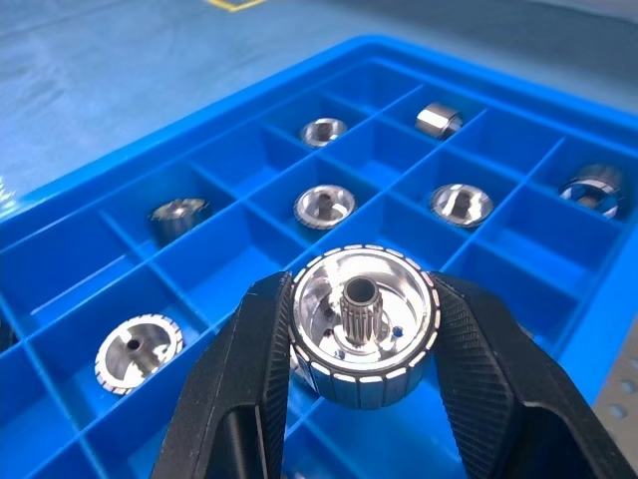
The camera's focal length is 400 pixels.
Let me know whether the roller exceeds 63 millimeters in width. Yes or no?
No.
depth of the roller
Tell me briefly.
The depth is 84 millimeters.
